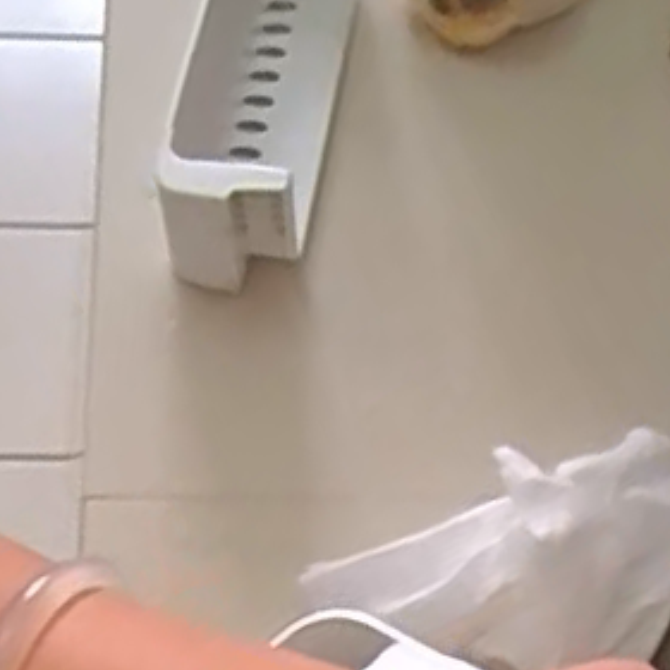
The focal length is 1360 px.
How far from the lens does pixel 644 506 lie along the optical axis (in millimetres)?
661

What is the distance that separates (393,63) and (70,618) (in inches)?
22.25

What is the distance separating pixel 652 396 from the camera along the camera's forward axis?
0.759 meters

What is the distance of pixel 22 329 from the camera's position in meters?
1.712

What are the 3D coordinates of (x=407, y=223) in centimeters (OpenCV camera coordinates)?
(4.2, -6.4, 77.7)

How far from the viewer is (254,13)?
822 millimetres

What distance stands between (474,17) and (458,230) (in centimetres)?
13.6

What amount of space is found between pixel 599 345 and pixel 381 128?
176 mm

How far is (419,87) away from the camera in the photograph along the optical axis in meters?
0.811

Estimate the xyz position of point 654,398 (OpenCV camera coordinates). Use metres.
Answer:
(0.175, 0.034, 0.759)

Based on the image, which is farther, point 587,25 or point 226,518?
point 587,25

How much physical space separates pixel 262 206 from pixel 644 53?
1.017 ft

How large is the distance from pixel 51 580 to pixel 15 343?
57.00 inches

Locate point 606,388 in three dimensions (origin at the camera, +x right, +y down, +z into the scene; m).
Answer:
(0.150, 0.029, 0.764)

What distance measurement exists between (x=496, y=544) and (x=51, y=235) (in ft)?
3.701

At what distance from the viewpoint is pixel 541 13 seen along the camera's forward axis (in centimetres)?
83.4

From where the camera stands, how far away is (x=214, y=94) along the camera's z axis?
0.799 metres

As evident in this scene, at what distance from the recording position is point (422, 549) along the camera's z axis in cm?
63.4

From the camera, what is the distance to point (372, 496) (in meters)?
0.687
